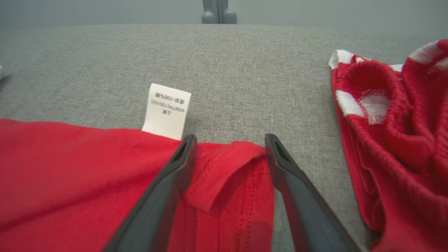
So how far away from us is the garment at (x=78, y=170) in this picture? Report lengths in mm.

100

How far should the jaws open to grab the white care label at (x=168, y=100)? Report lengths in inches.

1.0

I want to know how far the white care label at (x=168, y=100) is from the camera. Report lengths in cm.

10.2

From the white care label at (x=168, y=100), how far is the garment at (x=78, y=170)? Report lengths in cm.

6.9

